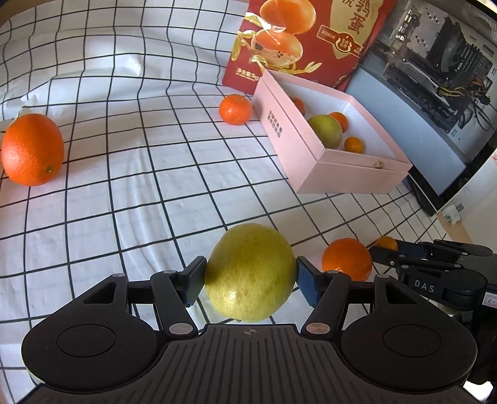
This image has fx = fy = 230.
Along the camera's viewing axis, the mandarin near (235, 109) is 28.8 centimetres out.
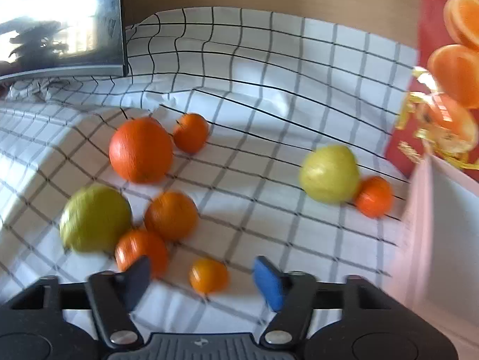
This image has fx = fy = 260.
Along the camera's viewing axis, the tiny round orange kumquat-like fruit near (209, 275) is 18.9 centimetres out.
